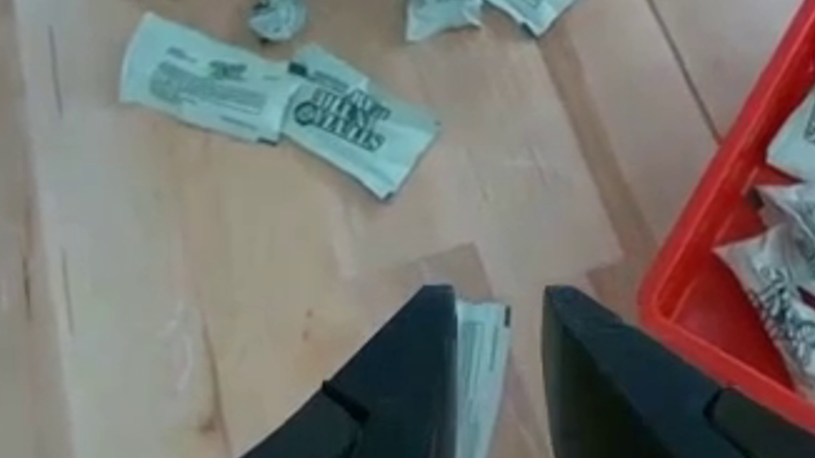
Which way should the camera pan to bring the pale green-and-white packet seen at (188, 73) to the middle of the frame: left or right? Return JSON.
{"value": "left"}
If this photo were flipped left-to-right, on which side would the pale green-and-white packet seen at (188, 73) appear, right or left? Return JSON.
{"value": "right"}
